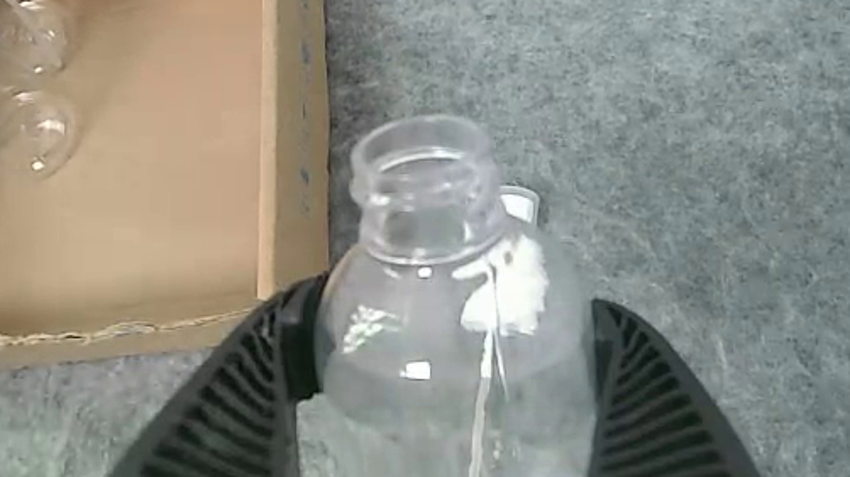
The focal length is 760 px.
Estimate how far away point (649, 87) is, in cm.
28.7
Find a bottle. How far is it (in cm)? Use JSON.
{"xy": [456, 328], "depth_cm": 11.8}
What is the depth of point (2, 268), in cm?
29.6
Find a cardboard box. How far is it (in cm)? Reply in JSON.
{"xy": [185, 207], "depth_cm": 29.2}
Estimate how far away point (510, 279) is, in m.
0.120
